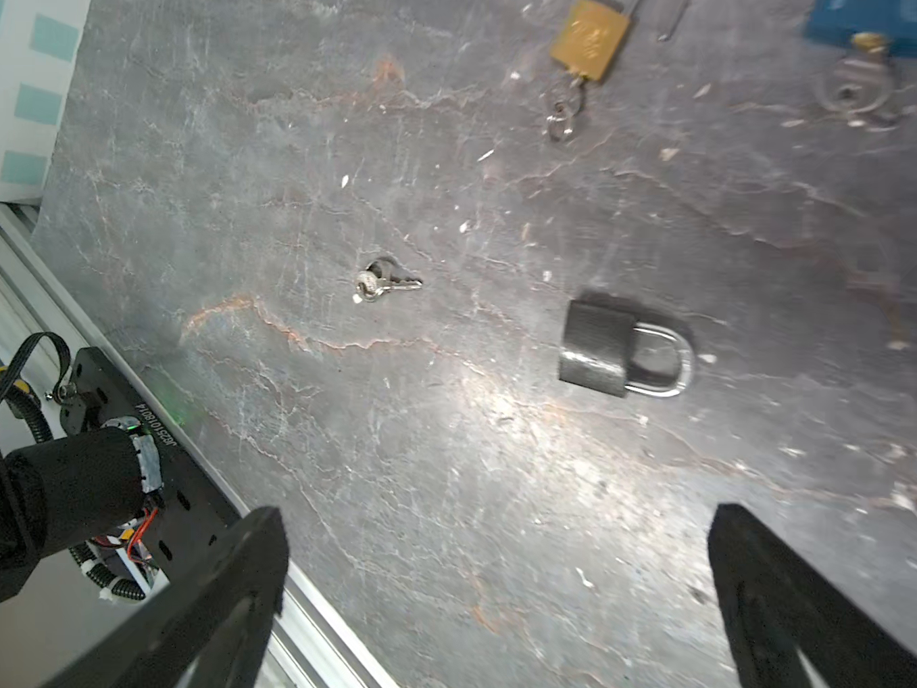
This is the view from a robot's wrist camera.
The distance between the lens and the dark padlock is 180 mm.
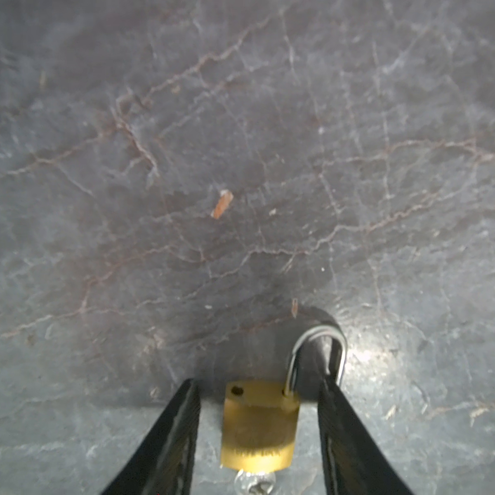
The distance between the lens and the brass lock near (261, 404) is 87 mm.
